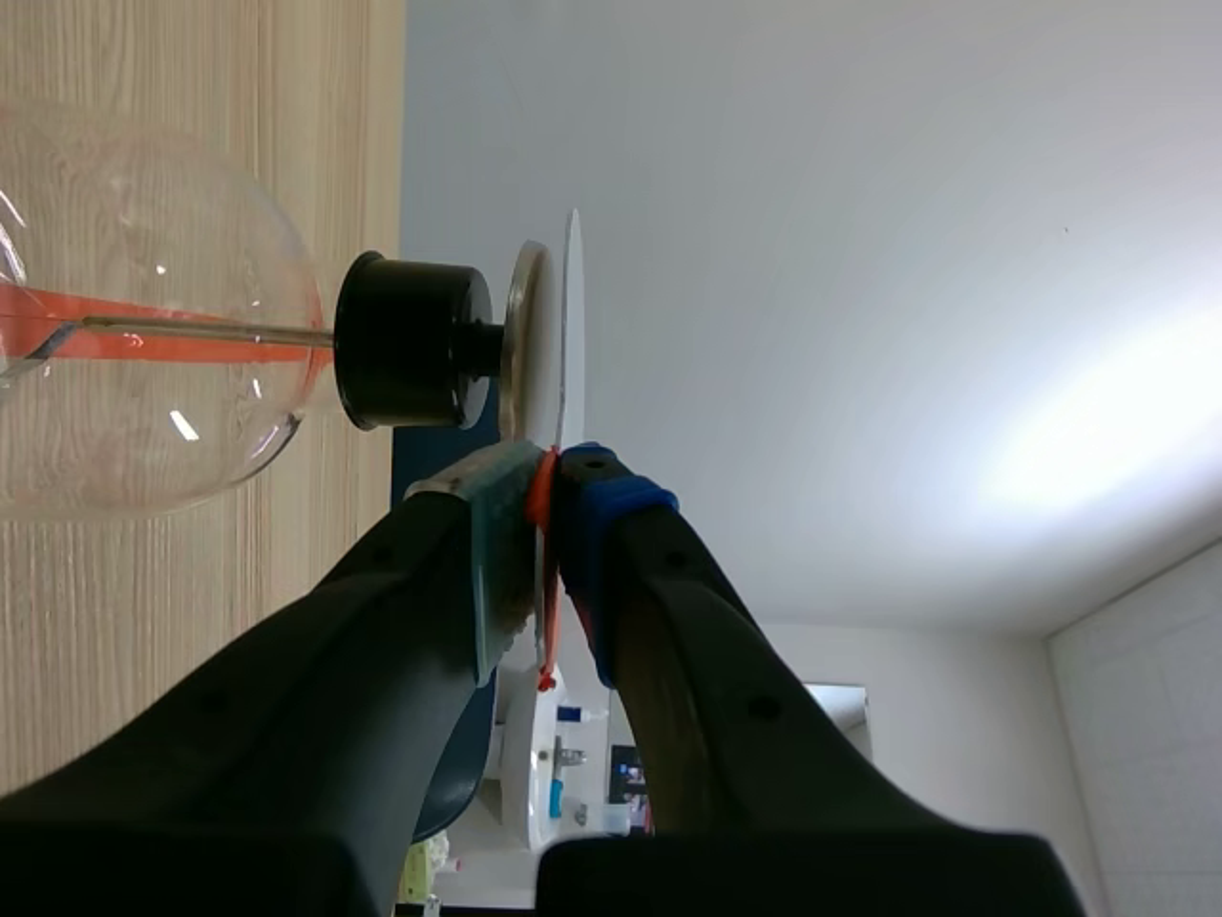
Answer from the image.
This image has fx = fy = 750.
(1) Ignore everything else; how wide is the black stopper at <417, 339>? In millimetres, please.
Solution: 33 millimetres
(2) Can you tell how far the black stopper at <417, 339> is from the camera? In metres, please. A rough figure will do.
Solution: 0.15 metres
